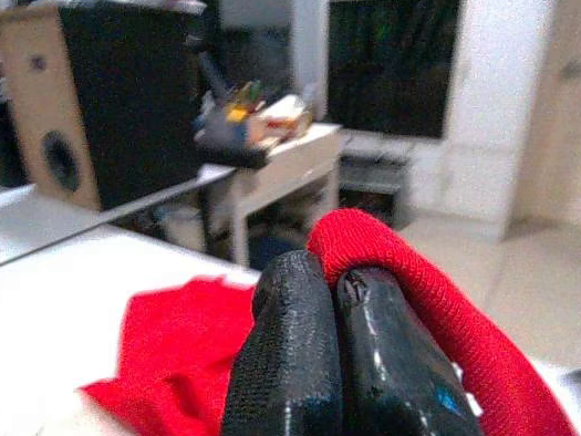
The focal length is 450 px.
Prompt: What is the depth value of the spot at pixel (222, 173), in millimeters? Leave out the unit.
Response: 1033

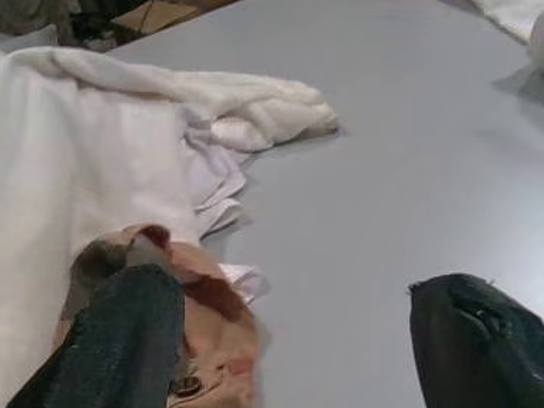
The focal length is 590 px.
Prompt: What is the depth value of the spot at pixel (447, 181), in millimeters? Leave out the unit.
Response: 346

